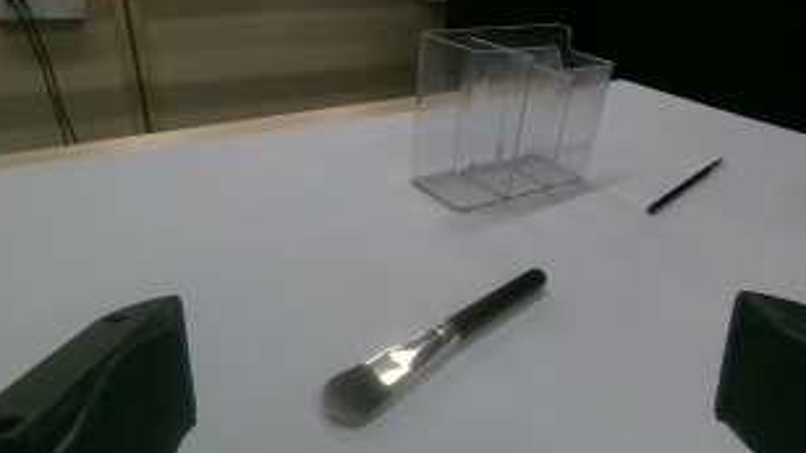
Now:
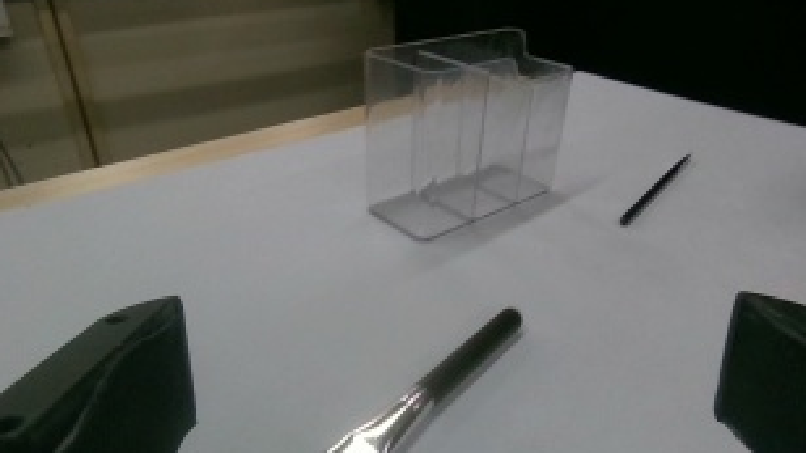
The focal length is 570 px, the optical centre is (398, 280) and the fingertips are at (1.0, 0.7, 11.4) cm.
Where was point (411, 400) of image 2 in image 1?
[441, 330]
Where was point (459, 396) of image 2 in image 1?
[483, 336]
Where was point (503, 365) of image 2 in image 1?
[526, 317]
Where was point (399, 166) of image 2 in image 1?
[442, 147]
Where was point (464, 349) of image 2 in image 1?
[492, 297]
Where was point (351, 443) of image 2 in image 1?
[386, 359]
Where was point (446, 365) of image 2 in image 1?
[474, 307]
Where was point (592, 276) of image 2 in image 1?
[616, 253]
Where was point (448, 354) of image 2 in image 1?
[477, 299]
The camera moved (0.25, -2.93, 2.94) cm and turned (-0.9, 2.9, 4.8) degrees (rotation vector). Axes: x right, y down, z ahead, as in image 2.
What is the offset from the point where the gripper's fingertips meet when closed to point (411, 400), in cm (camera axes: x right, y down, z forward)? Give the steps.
Match in image 1: (441, 330)
Lens distortion: small
With the camera's turn undone = (441, 330) rotated by (0.9, -2.9, -4.8) degrees = (416, 318)
Parallax in y = 318 - 400 = -82 px
Pixels from centre = 318 - 280 = 38 px
Depth = (focal length * move down - pixels from centre * move ahead) / parallax = (570 * (-2.93) - 38 * 2.94) / (-82) = (-1670.1 - 111.72) / (-82) = -1781.82 / (-82) = 21.7 cm
Right of the camera = (x - centre x) * depth / focal length = (411 - 398) * 21.7 / 570 = 0.5 cm
Down from the camera = (y - centre y) * depth / focal length = (400 - 280) * 21.7 / 570 = 4.6 cm
From the fingertips = (right, down, depth) - fingertips = (0.5, 4.6, 21.7) - (1.0, 0.7, 11.4) = (-0.5, 3.9, 10.3) cm
Would the fingertips close on that exact spot? no
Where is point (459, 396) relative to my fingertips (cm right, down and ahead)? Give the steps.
Match in image 1: (483, 336)
Lens distortion: small
With the camera's turn undone = (483, 336) rotated by (0.9, -2.9, -4.8) degrees = (458, 321)
Parallax in y = 321 - 396 = -75 px
Pixels from centre = 321 - 280 = 41 px
Depth = (focal length * move down - pixels from centre * move ahead) / parallax = (570 * (-2.93) - 41 * 2.94) / (-75) = (-1670.1 - 120.54) / (-75) = -1790.64 / (-75) = 23.9 cm
Right of the camera = (x - centre x) * depth / focal length = (459 - 398) * 23.9 / 570 = 2.6 cm
Down from the camera = (y - centre y) * depth / focal length = (396 - 280) * 23.9 / 570 = 4.9 cm
From the fingertips = (right, down, depth) - fingertips = (2.6, 4.9, 23.9) - (1.0, 0.7, 11.4) = (1.6, 4.2, 12.5) cm
Would the fingertips close on that exact spot? no
